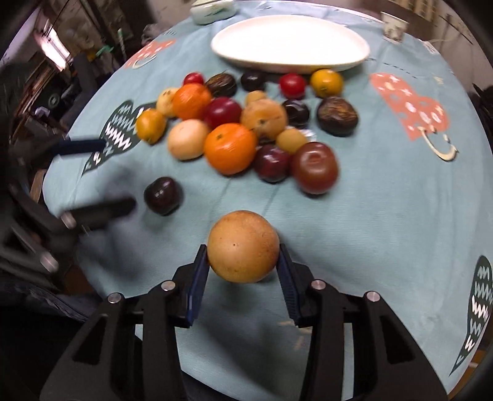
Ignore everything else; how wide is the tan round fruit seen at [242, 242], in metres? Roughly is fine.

0.04

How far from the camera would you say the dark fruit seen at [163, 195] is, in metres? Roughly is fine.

0.15

